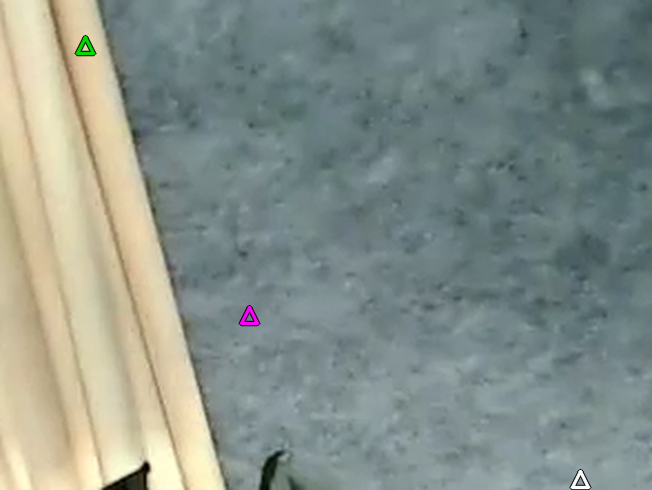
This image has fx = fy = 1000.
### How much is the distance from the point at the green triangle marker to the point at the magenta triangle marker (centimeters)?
around 4.2 cm

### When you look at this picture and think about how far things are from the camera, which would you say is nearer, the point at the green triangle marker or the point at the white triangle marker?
the point at the green triangle marker

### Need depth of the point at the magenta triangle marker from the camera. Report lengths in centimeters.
around 13.7 cm

